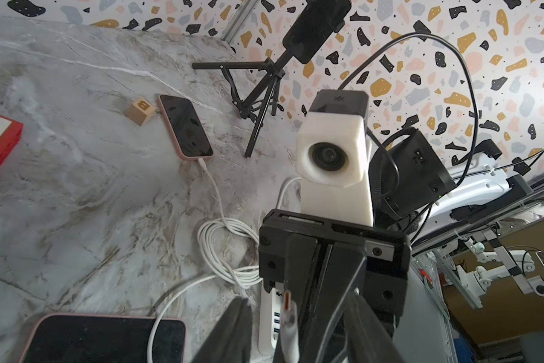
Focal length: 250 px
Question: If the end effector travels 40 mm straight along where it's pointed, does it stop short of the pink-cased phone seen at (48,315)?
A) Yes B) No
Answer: A

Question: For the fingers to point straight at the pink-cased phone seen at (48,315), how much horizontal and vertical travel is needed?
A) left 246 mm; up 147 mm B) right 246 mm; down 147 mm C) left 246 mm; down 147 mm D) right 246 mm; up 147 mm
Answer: C

